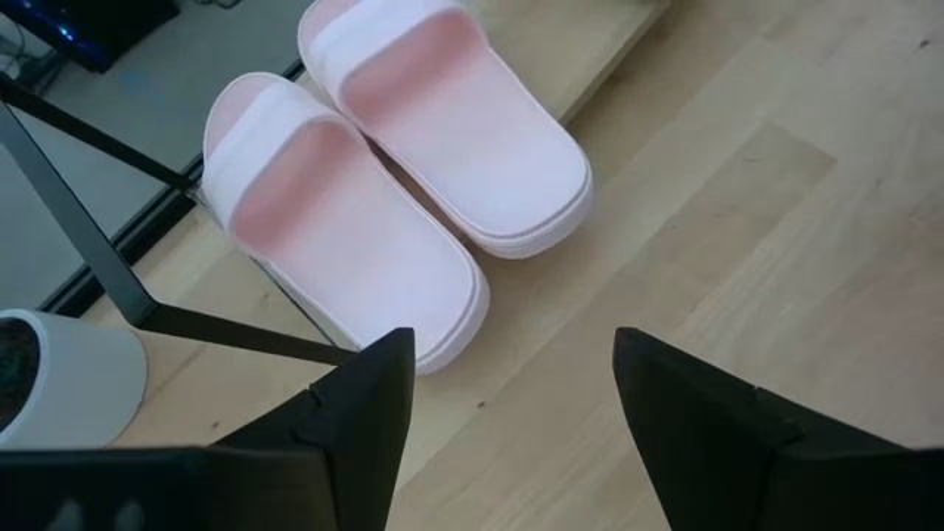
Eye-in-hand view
[INFO] in-plane offset from the gripper's centerline to the white pot near (61,375): left: 286 mm, down: 118 mm
[INFO] the white pot near (61,375) along-axis offset from fingertips: 174 mm
